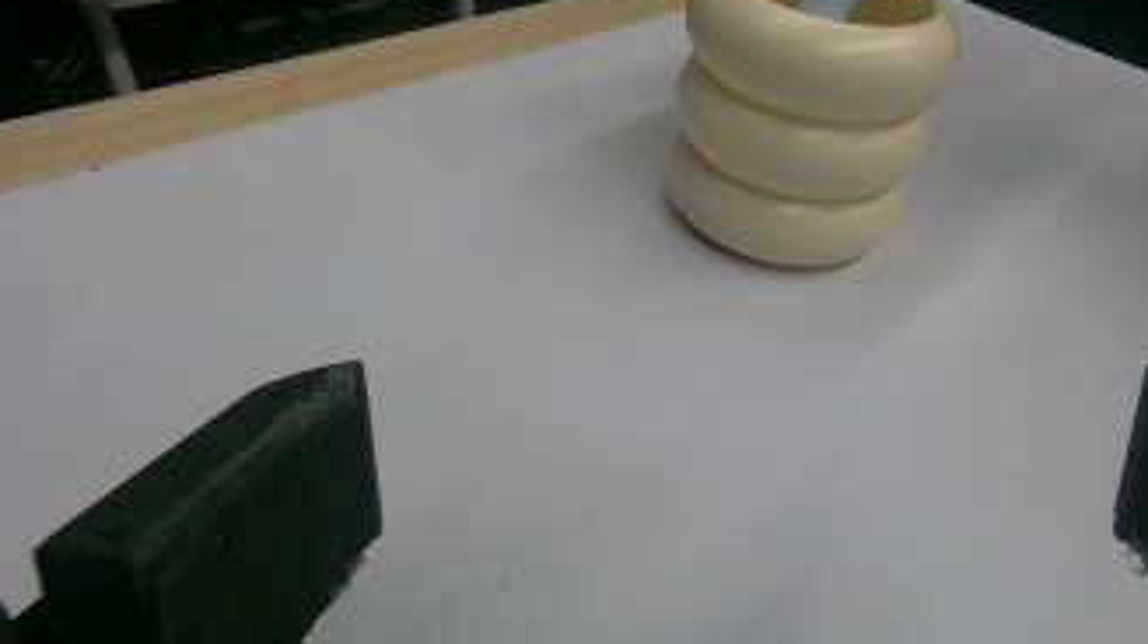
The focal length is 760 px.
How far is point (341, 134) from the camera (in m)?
0.343
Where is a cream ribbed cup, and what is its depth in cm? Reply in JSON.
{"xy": [810, 89], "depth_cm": 25.9}
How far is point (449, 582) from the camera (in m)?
0.198
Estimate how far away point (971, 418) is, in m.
0.270
